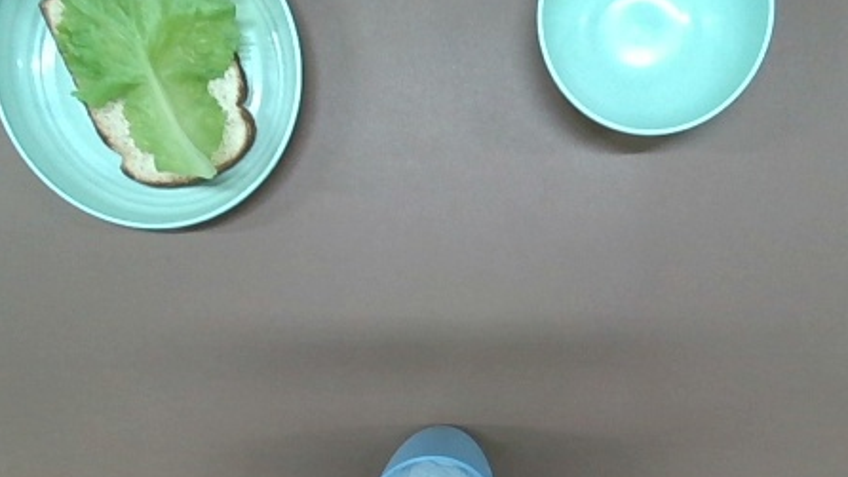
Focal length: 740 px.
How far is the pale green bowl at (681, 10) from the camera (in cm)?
42.6
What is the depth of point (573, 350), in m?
0.512
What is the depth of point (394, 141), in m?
0.488
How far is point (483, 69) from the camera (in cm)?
47.7
